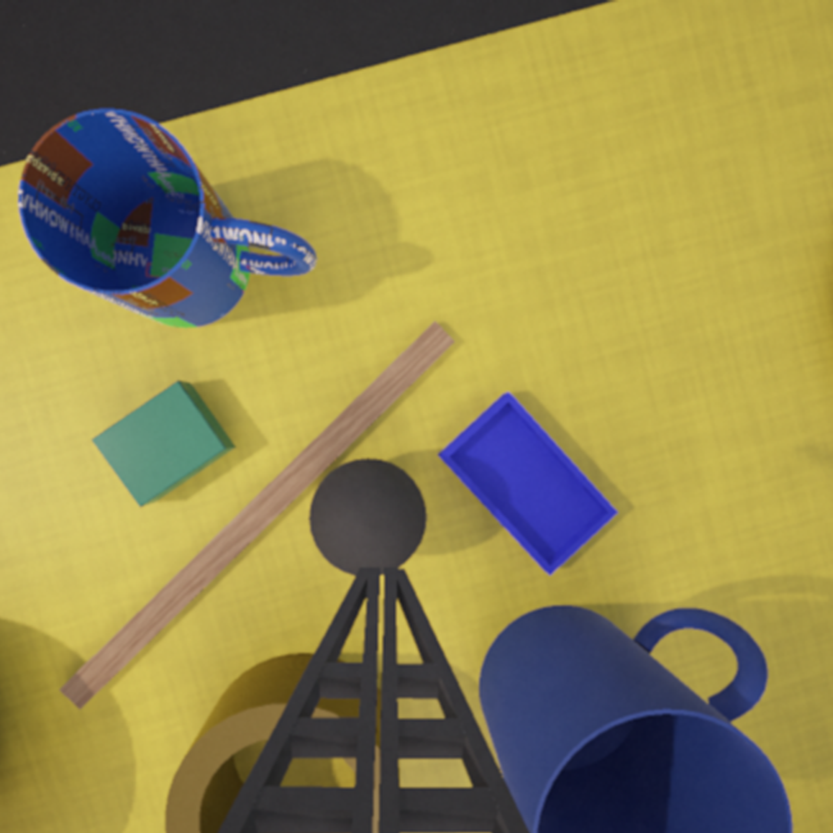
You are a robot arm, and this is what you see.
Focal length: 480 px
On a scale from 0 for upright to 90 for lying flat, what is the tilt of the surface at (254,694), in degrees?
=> Roughly 0 deg.
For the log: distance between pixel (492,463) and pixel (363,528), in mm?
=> Roughly 89mm.
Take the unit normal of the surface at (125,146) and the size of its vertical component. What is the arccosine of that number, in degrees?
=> Roughly 90 deg.
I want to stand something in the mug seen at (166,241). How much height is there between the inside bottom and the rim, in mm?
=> Roughly 62mm.
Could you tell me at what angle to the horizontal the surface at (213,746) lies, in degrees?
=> Roughly 0 deg.
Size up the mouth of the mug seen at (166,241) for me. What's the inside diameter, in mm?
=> Roughly 68mm.
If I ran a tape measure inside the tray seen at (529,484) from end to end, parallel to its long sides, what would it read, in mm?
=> Roughly 79mm.
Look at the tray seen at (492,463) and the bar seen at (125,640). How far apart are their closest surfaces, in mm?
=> Roughly 37mm.
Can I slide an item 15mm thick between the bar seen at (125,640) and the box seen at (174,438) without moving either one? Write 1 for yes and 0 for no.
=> 1
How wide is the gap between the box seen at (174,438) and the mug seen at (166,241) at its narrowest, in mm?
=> Roughly 29mm.
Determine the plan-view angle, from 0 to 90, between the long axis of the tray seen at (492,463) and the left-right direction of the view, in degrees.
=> Roughly 47 deg.
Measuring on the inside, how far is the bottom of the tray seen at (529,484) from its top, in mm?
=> Roughly 8mm.
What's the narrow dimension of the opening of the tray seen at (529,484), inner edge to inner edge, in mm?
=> Roughly 42mm.
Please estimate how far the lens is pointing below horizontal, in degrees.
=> Roughly 86 deg.
